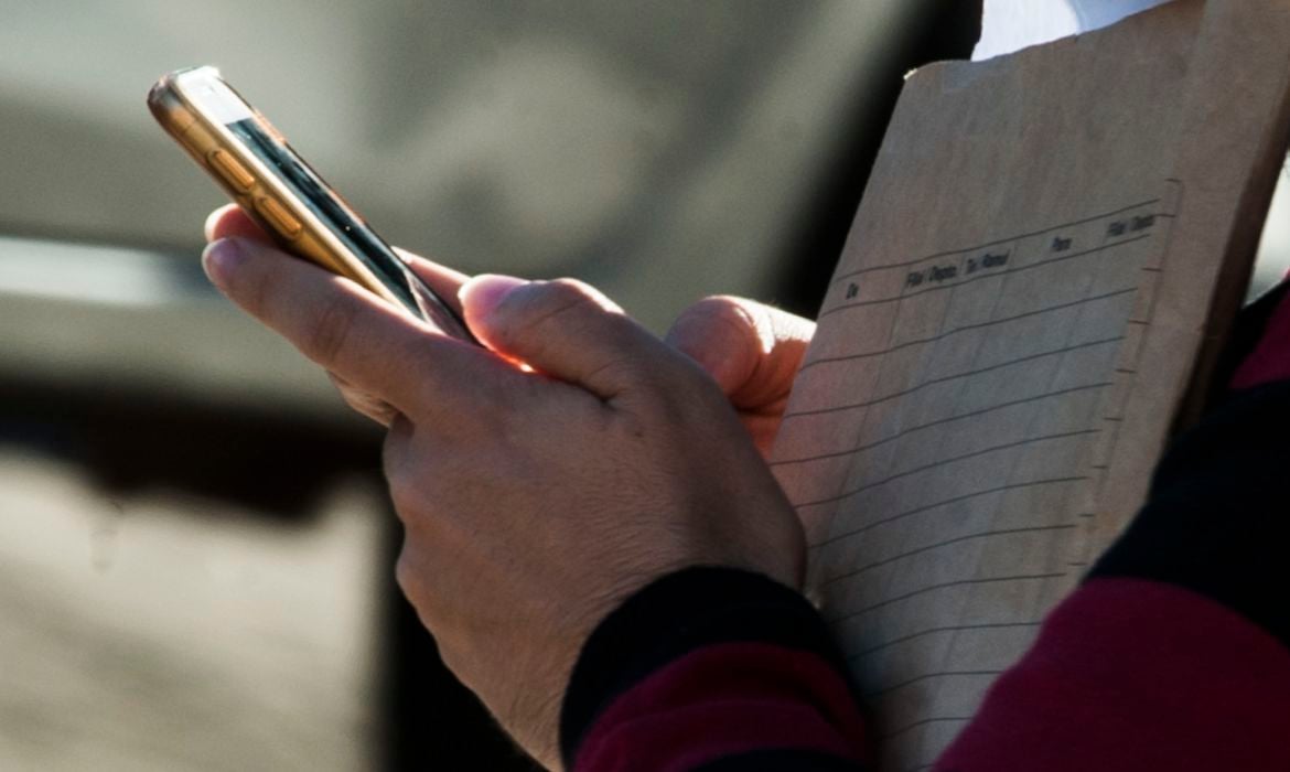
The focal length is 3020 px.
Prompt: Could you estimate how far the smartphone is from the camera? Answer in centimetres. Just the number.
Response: 76.9

